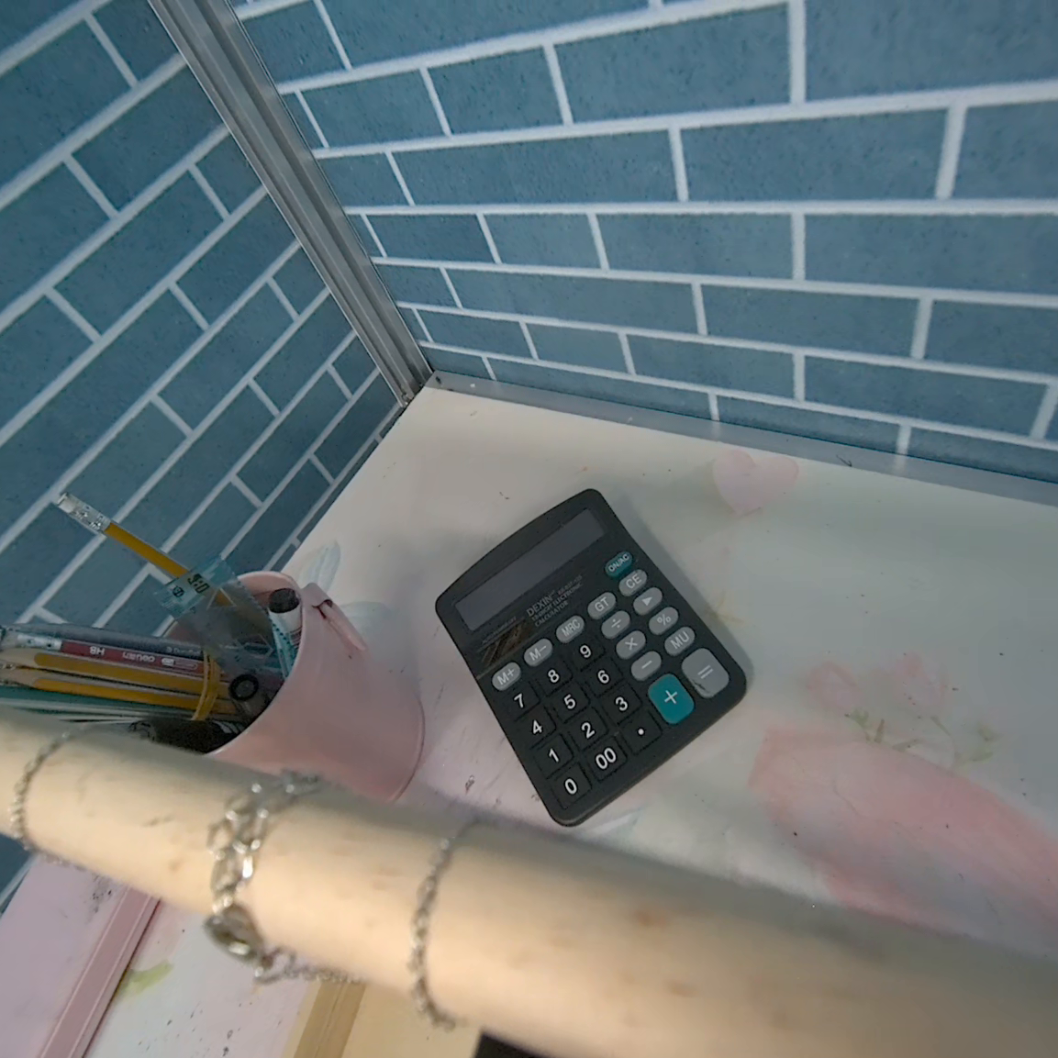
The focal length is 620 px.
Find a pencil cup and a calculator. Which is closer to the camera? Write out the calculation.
Pencil cup: pixel (341, 724), depth ≈ 29.9 cm
Calculator: pixel (605, 674), depth ≈ 32.9 cm
Compare the depths: 29.9 < 32.9
Closer to the camera: pencil cup
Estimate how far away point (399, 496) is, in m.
0.487
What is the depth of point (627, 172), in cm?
34.0
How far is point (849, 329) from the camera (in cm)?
34.2
